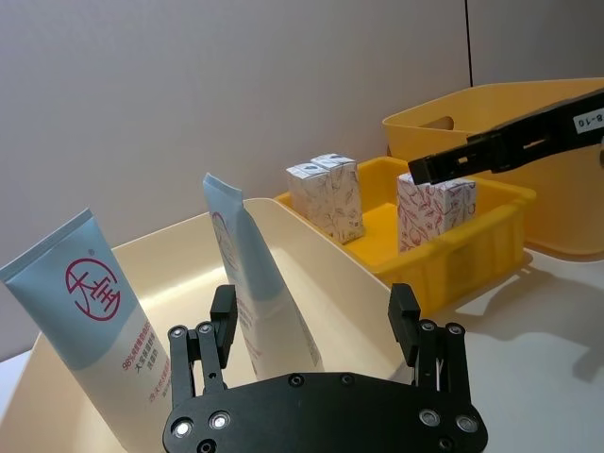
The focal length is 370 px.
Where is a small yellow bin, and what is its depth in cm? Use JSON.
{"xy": [481, 250], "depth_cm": 31.8}
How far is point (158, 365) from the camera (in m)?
0.234
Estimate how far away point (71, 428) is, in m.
0.283
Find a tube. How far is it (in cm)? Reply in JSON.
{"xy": [68, 280], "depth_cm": 19.4}
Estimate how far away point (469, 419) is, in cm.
10.9
